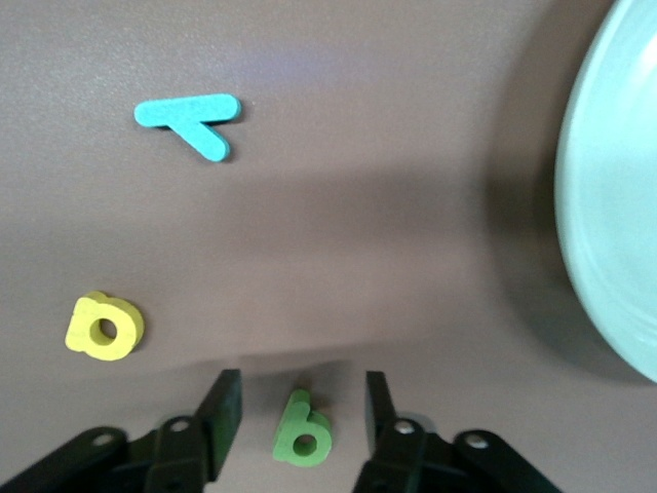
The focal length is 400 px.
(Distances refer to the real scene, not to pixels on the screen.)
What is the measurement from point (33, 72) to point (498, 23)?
0.538 ft

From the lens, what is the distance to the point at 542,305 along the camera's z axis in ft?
0.556

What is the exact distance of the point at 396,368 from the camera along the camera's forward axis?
173 mm

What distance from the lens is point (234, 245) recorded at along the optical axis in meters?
0.155

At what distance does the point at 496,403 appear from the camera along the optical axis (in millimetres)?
181

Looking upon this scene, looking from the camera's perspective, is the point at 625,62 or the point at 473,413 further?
the point at 473,413

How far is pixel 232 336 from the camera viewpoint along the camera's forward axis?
16.5 cm

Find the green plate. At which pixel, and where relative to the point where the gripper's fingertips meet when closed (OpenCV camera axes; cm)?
[617,205], offset (12.4, -7.6, -0.9)

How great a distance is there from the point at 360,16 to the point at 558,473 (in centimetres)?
22.4

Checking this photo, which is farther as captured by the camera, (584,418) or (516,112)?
(584,418)

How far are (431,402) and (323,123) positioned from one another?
129 mm

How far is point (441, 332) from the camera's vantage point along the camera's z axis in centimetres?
17.0

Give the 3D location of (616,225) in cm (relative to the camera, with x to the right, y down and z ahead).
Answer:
(11.4, -0.9, 15.7)

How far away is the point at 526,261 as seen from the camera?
0.164m

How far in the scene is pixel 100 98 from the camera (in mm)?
139

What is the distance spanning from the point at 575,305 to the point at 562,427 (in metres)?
0.063

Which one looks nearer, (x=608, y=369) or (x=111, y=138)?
(x=111, y=138)

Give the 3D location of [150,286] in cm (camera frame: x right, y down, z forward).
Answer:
(-7.2, 1.5, 15.7)
